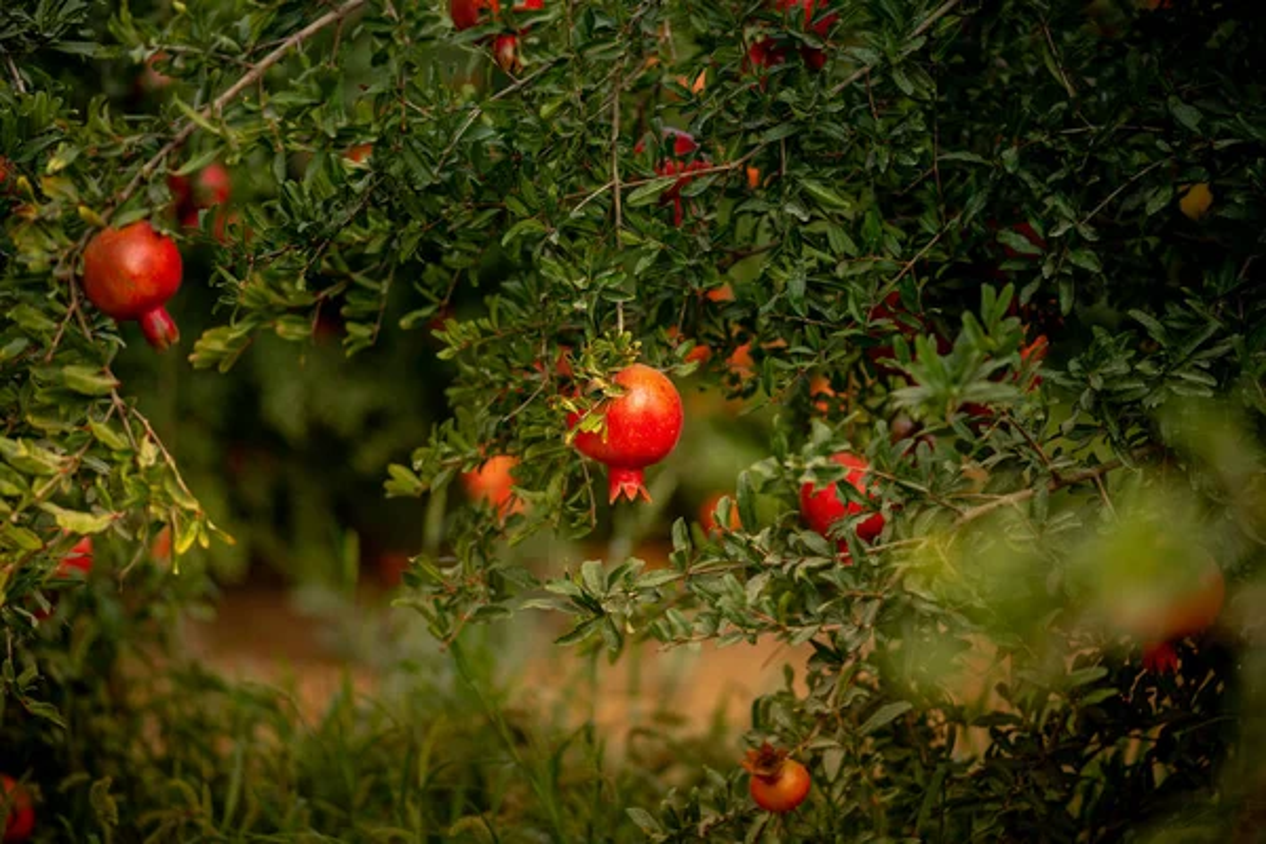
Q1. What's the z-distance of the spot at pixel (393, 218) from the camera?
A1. 1.55 metres

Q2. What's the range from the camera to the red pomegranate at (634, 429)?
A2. 1.44 metres

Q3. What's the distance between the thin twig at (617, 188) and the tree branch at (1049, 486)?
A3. 0.39 metres

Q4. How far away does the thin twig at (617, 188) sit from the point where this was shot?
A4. 1.46 metres

